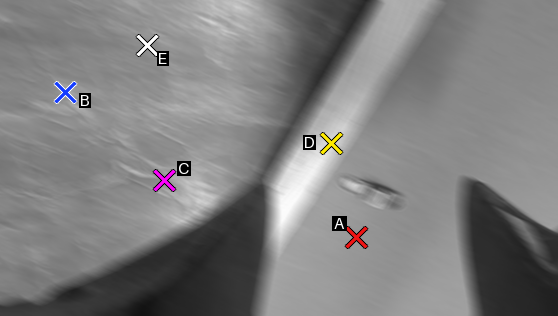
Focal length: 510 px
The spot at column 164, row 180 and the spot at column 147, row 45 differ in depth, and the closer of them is the spot at column 147, row 45.
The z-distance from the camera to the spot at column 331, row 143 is 7.1 inches.
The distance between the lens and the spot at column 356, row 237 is 8.6 inches.
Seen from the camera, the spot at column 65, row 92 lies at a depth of 7.6 inches.
